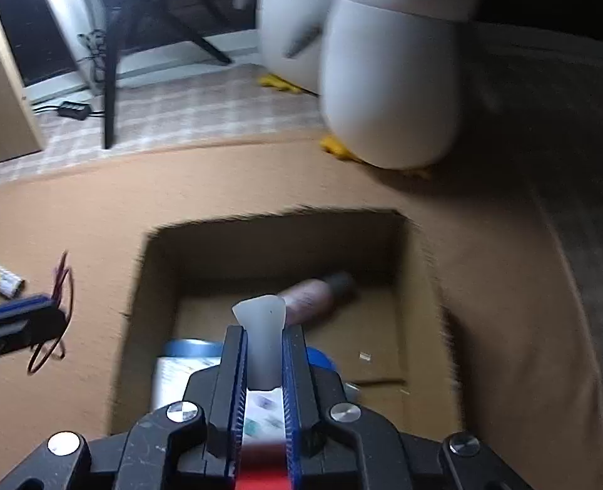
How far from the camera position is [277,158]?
0.353 meters

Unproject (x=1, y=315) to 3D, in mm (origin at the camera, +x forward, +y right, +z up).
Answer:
(134, -134, -33)

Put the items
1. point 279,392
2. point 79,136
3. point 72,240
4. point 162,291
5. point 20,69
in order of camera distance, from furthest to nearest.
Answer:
point 20,69
point 79,136
point 72,240
point 162,291
point 279,392

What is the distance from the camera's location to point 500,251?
281 millimetres

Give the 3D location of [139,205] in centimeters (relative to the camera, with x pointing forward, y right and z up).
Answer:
(33.6, -15.0, 3.7)

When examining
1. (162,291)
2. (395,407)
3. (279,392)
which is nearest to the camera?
(279,392)

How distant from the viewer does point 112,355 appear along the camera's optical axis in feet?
0.842

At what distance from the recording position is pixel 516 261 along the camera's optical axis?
27.6cm

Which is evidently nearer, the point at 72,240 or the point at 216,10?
the point at 72,240

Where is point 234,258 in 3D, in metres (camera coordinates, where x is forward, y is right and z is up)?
(0.264, -0.046, -0.009)

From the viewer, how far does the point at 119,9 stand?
319 mm

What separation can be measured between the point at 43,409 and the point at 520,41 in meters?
0.738

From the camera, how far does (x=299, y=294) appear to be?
246 mm

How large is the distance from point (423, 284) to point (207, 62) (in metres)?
0.419

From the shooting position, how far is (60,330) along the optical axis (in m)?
0.156

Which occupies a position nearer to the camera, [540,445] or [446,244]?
[540,445]

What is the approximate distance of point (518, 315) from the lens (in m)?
0.251

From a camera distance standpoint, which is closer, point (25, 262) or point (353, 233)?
point (353, 233)

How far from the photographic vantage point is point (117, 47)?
0.340 meters

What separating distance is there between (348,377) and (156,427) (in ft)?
0.598

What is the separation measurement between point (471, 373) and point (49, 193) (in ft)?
1.431

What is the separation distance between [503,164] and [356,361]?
239 millimetres

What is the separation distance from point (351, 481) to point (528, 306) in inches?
9.75
